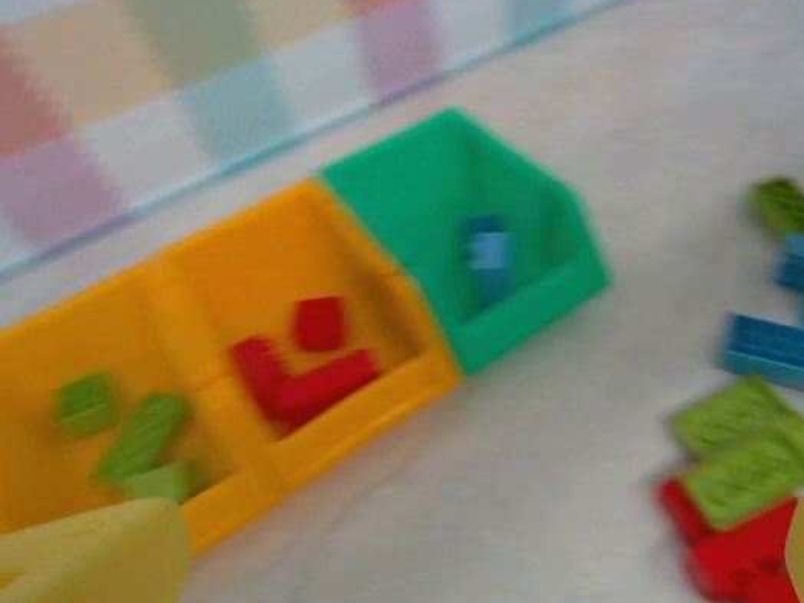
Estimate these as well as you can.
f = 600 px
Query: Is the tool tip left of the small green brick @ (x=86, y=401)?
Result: No.
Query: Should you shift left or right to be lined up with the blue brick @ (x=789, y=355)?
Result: Right.
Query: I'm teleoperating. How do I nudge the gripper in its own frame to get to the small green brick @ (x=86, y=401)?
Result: Left: 25.7 centimeters, down: 15.5 centimeters and forward: 25.3 centimeters.
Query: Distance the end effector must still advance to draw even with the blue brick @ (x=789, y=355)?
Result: Around 24.1 centimeters.
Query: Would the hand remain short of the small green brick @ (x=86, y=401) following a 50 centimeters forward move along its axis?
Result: No.
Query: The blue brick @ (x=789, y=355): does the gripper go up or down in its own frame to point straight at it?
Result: Down.
